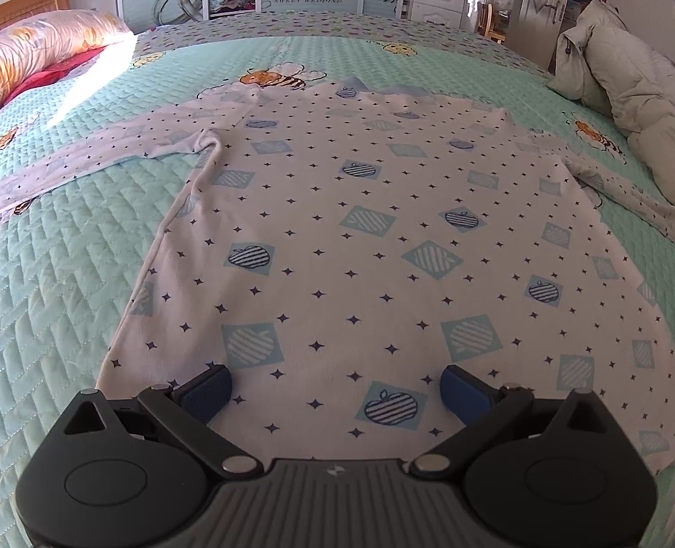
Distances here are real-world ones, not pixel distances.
[INFO] distance from the spot at (288,189) to the spot at (343,131): 0.102 m
[INFO] the shirt at (340,237) z-depth: 0.191 m
[INFO] lens-to-quilted bedspread at (67,299) distance: 0.151 m
[INFO] distance camera to the spot at (357,429): 0.121 m
[INFO] camera proximity the spot at (579,175) vs the spot at (254,474): the spot at (254,474)
[INFO] depth of the spot at (343,131): 0.278 m
